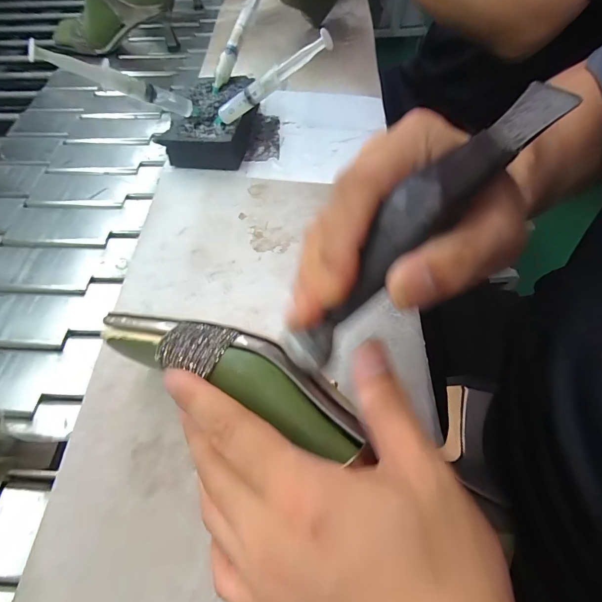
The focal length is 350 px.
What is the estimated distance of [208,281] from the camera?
0.987ft

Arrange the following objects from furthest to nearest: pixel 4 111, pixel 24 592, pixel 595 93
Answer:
pixel 4 111 > pixel 595 93 > pixel 24 592

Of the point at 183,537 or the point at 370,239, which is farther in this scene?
the point at 183,537

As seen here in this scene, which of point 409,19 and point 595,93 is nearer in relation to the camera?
point 595,93

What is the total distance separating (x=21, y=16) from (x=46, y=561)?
108.5 centimetres

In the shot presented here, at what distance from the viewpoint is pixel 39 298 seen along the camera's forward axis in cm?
36.4

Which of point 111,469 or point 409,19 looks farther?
point 409,19

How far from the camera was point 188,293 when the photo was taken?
0.294 metres

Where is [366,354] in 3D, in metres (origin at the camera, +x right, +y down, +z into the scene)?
(0.030, 0.025, 0.162)

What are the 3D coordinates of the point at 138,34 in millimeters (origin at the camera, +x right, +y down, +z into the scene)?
(-309, -504, 666)

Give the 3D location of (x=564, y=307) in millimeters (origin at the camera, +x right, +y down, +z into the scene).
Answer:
(223, 5, 298)

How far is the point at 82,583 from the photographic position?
0.631ft

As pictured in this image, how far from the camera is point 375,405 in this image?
151 mm

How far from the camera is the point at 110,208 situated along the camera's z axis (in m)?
0.433

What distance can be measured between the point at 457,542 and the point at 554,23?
0.620 m

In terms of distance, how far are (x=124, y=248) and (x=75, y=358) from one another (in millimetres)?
132

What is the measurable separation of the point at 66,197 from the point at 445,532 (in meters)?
0.522

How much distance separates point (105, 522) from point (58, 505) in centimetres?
3.2

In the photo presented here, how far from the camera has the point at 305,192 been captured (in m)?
0.357

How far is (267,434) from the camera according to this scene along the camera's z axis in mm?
146

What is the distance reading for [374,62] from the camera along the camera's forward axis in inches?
19.82

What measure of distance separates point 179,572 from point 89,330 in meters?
0.237

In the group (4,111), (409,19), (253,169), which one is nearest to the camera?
(253,169)
